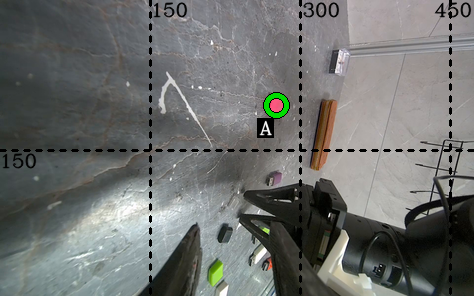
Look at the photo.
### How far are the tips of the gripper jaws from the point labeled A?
16.8 cm from the fingertips.

